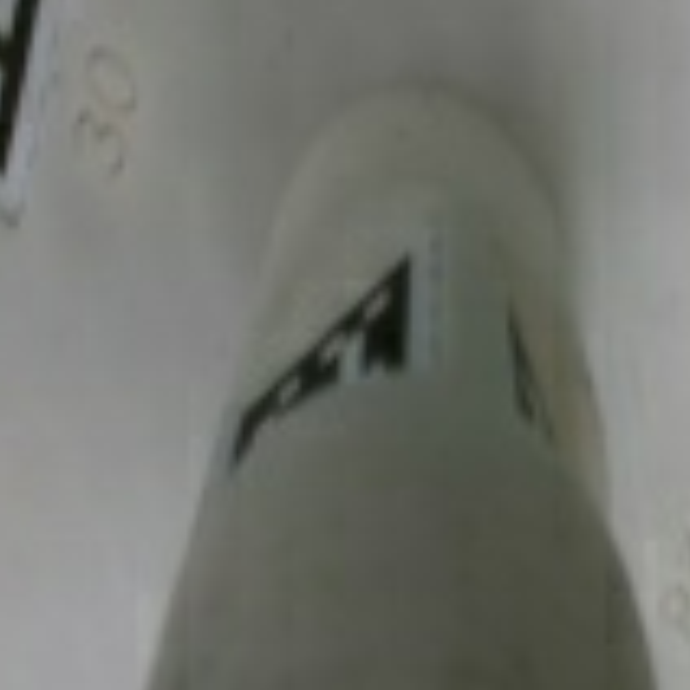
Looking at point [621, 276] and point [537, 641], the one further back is point [621, 276].
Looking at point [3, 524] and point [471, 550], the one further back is point [3, 524].
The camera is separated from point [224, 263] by 0.136 meters.
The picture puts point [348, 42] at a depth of 0.129 meters.
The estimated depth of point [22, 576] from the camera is 0.147 meters.
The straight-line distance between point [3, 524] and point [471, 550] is 0.098 meters.
